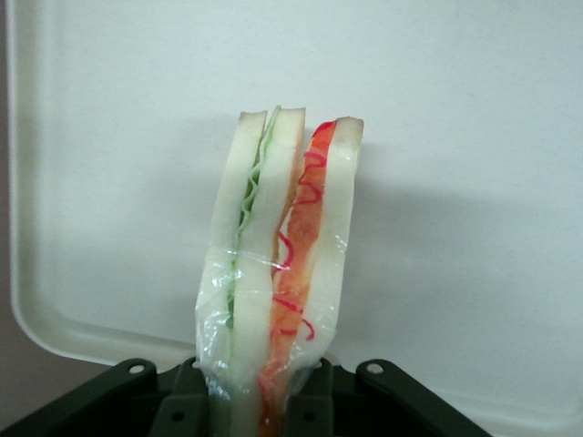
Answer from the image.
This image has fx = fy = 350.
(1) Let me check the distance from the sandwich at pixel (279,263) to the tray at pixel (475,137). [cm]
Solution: 13.6 cm
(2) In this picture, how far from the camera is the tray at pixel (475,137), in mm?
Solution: Its depth is about 183 mm.
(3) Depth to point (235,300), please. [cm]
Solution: It's about 10.7 cm away.
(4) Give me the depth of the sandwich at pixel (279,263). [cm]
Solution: It's roughly 11.0 cm from the lens.
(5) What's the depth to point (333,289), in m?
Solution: 0.108 m from the camera.
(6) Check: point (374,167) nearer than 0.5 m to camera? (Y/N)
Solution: Y
